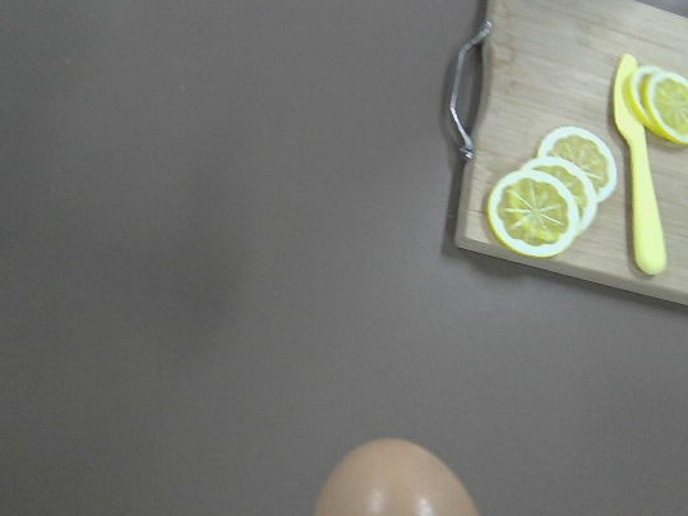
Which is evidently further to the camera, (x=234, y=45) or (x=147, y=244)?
(x=234, y=45)

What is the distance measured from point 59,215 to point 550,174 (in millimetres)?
296

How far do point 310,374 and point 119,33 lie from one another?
0.246m

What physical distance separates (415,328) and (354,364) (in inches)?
1.71

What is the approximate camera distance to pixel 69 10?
0.375 meters

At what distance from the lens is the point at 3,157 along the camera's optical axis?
337 mm

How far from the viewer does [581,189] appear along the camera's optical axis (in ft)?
1.243

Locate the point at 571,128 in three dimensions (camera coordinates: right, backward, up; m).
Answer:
(0.155, -0.399, 0.088)

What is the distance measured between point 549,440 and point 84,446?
0.254m

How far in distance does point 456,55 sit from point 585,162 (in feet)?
0.395

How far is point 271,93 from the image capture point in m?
0.386

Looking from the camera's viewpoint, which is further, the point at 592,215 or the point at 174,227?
the point at 592,215

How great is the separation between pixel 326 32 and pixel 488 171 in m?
0.149

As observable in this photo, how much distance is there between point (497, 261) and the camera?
1.245 ft

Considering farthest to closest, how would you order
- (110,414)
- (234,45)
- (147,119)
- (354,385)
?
(234,45) → (147,119) → (354,385) → (110,414)

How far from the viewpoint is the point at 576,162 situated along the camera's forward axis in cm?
39.1

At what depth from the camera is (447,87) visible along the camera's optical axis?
16.35 inches

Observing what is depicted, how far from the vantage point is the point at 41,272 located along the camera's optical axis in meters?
0.322

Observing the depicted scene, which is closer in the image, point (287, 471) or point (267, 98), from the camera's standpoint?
point (287, 471)

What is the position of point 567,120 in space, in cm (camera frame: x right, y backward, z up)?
(15.5, -40.6, 9.5)

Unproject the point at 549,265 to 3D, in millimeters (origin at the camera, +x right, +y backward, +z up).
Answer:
(131, -376, -4)

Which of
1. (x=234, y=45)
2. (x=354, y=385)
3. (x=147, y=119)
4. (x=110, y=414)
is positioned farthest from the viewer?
(x=234, y=45)

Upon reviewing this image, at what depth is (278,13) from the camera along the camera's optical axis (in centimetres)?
40.7
